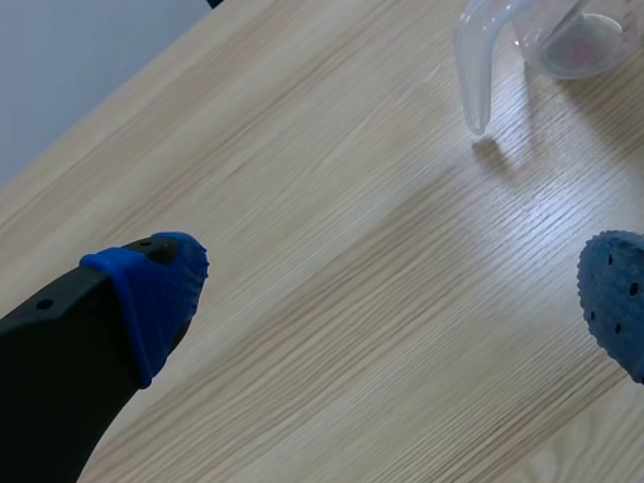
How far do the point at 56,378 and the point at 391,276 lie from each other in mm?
245

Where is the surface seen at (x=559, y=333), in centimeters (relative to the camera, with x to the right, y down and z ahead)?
(12.1, 4.7, 24.6)

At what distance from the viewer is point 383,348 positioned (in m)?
0.29

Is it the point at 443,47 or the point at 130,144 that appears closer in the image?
the point at 443,47

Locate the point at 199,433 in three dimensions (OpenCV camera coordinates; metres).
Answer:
(-0.077, 0.121, 0.320)

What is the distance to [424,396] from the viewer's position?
10.40 inches

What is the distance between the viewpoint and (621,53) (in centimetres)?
28.6

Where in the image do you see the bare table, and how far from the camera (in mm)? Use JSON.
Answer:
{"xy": [325, 339], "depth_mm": 309}

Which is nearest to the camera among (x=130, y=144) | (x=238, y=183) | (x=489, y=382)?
(x=489, y=382)

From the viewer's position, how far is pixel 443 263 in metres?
0.29

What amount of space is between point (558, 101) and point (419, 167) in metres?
0.10

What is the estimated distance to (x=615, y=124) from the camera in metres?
0.28

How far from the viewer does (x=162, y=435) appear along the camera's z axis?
332 millimetres

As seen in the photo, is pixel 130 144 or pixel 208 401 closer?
pixel 208 401

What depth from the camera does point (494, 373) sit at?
0.828 feet

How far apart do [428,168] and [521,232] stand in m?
0.08

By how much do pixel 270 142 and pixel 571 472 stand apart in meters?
0.32

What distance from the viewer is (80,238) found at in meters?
0.48
